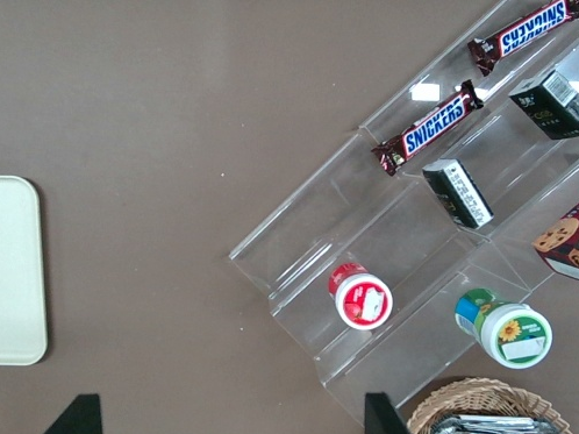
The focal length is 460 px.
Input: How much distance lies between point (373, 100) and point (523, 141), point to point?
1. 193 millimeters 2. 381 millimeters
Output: 1.
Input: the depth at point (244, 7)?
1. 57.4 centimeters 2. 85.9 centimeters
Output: 1.
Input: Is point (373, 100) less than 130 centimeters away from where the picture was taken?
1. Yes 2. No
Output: 1.
